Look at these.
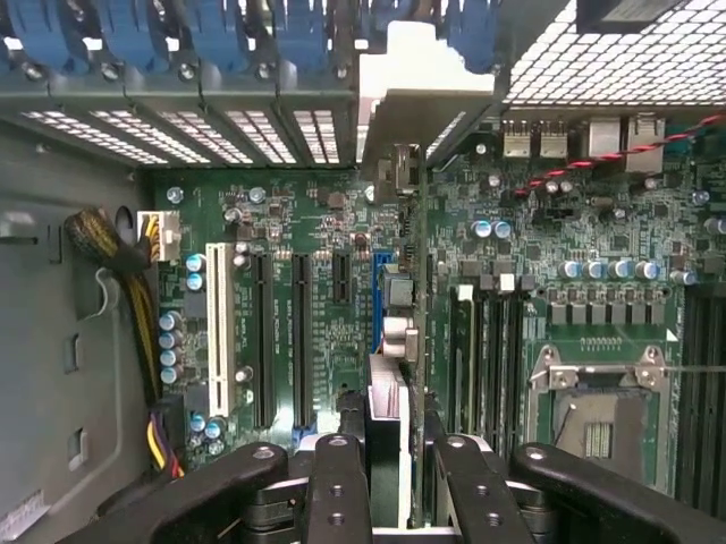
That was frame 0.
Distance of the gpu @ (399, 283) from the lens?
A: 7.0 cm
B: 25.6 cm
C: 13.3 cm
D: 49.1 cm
C

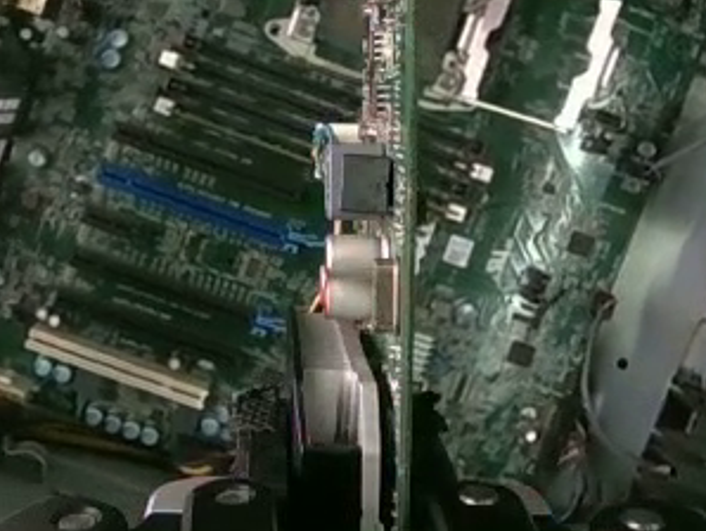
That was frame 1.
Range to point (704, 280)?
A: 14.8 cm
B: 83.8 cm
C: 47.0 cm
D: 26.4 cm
C

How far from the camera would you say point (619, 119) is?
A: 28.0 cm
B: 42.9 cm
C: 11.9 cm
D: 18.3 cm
B

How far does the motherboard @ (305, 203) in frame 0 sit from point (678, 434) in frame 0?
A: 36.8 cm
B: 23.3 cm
B

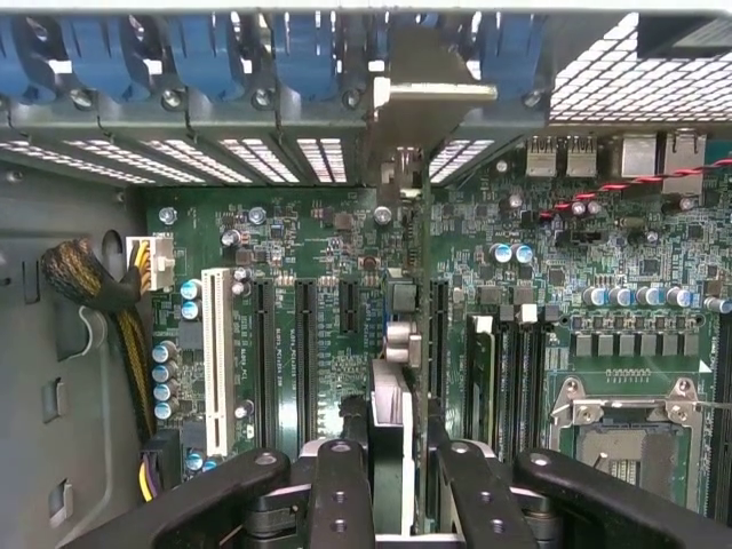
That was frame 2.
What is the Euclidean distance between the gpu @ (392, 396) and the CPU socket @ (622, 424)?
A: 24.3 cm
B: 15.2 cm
B

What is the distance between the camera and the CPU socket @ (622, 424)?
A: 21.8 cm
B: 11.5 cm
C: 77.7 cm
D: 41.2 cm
A

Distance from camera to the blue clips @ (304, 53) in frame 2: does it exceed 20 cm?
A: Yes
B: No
B

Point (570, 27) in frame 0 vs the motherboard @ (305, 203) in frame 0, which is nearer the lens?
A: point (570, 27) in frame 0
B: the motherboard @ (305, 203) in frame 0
A

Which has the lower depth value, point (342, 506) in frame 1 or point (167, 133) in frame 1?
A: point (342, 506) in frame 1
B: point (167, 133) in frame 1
A

